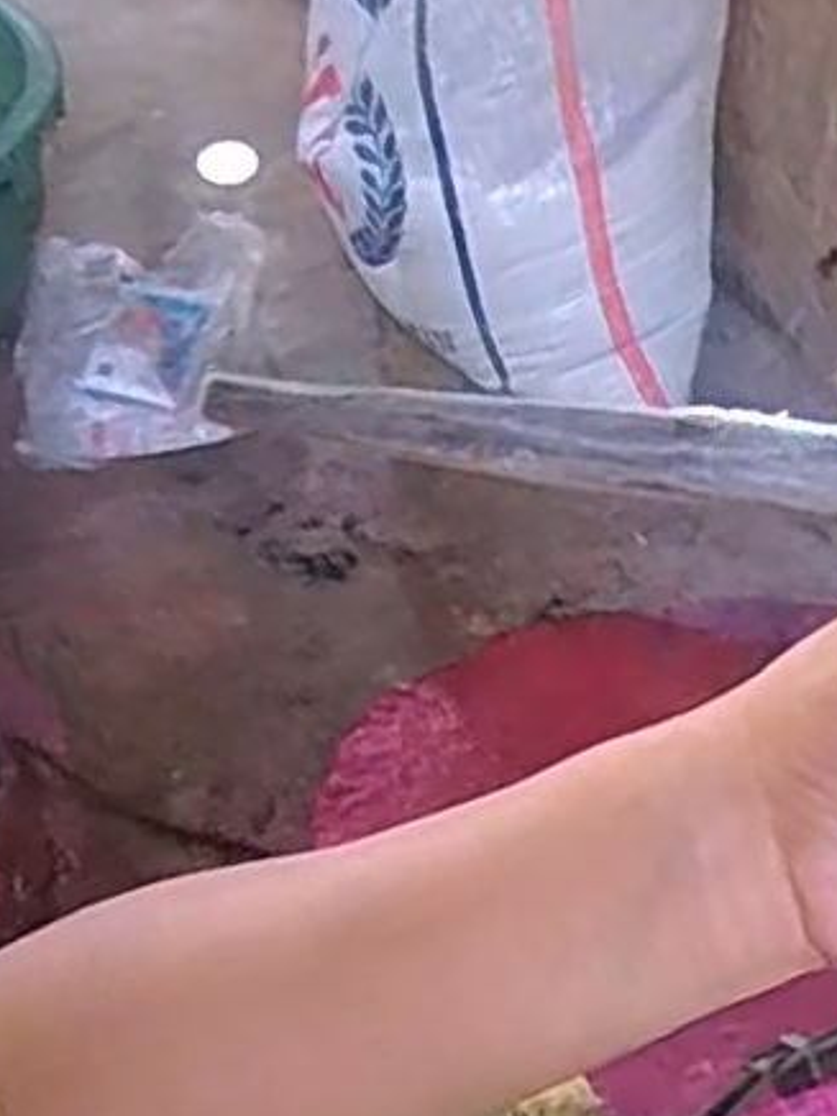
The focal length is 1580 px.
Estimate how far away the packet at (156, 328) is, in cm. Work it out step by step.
Edge pixels: (198, 215), (198, 449)
True span ≈ 17.1 cm
Apparent span = 449 - 215 = 234 px
Depth = focal length × true span / apparent span = 1580 × 17.1 / 234 = 115.5 cm
